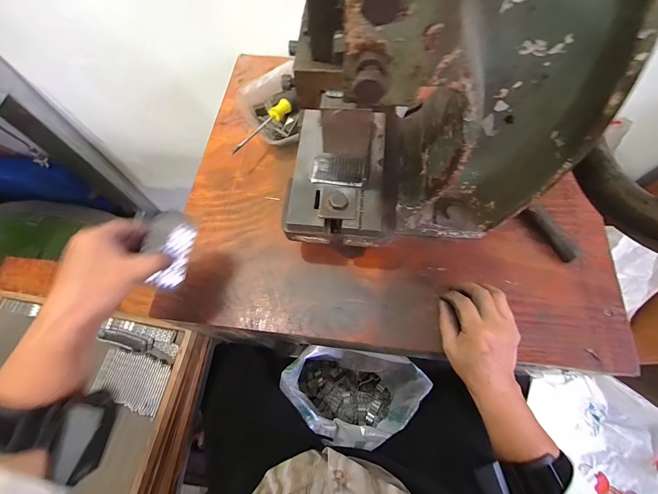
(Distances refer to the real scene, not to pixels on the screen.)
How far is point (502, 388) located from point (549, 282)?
0.161 metres

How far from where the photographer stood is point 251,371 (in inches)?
33.74

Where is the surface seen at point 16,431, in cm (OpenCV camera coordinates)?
(-23.5, 13.8, 23.1)

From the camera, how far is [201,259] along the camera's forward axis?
0.421m

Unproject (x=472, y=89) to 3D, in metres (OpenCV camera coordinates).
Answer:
(0.101, -0.110, 0.215)

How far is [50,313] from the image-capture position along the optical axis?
0.248m

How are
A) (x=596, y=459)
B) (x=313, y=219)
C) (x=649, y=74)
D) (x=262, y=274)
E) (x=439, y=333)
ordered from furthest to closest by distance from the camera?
(x=596, y=459)
(x=649, y=74)
(x=262, y=274)
(x=439, y=333)
(x=313, y=219)

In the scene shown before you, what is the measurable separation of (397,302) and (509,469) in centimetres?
20.2

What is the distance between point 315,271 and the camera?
16.40 inches

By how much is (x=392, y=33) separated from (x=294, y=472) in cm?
44.3

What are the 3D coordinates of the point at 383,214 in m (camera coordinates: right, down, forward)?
(0.063, -0.037, 0.354)

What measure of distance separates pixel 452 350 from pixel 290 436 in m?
0.637

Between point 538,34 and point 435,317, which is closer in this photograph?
point 538,34

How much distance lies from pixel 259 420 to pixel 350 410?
25.0 centimetres

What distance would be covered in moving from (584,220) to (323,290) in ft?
1.236

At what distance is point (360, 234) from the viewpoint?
1.103 ft

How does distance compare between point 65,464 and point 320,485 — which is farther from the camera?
point 320,485

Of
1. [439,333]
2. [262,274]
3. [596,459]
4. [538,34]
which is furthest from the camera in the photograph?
[596,459]

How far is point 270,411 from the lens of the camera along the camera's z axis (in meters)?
0.831

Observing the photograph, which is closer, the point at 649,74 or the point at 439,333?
the point at 439,333

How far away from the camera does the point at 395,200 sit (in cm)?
36.2

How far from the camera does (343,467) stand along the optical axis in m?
0.351

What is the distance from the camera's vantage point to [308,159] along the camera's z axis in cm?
35.9
